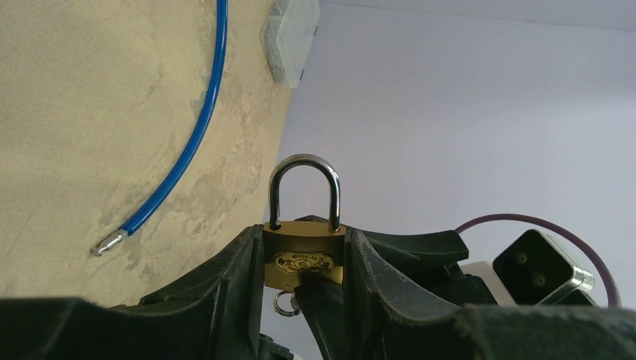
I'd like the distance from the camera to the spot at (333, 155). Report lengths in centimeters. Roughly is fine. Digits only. 77
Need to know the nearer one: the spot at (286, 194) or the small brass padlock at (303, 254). small brass padlock at (303, 254)
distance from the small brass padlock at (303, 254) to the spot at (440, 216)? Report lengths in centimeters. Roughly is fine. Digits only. 64
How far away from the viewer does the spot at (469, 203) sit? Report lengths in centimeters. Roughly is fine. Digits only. 71
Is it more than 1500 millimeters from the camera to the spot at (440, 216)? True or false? false
